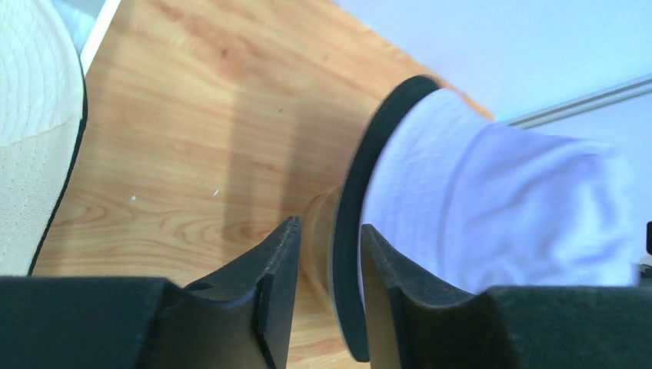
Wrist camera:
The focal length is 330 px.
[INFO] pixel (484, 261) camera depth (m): 0.204
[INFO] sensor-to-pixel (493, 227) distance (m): 0.206
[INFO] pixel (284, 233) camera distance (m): 0.123
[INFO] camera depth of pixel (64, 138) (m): 0.145
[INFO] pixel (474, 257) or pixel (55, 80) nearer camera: pixel (55, 80)
